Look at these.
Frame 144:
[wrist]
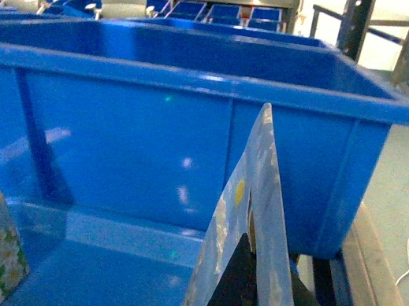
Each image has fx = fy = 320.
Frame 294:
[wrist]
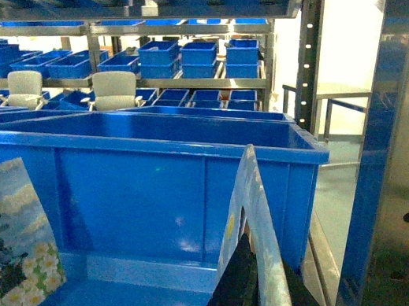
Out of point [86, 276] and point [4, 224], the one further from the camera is point [86, 276].
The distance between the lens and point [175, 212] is 0.38 meters.
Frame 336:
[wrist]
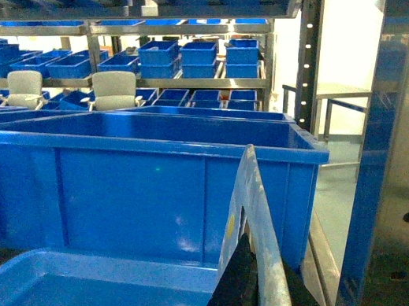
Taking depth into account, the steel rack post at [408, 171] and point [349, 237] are 0.09 meters apart.
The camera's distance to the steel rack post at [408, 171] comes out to 0.19 meters.
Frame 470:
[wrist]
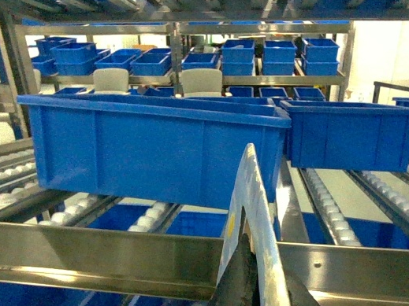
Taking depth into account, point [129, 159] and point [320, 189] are 0.43 meters apart.
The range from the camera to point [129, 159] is 0.56 meters.
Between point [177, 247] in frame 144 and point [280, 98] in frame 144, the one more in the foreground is point [280, 98] in frame 144.
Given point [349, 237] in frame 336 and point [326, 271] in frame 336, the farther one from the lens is point [326, 271] in frame 336.
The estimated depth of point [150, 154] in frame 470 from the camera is 0.55 meters.
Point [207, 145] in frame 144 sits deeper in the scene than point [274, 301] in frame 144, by 0.19 meters.
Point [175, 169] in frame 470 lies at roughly 0.54 meters from the camera.
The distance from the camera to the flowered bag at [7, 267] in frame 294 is 0.31 meters.
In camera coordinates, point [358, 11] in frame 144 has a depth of 0.63 meters.
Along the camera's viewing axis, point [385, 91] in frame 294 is 0.20 meters out.
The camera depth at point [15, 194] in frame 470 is 0.60 meters.
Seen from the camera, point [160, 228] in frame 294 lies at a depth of 0.39 meters.
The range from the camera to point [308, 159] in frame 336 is 0.36 meters.
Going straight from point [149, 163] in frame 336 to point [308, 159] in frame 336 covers 0.19 meters.
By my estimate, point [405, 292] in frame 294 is 0.22 meters from the camera.
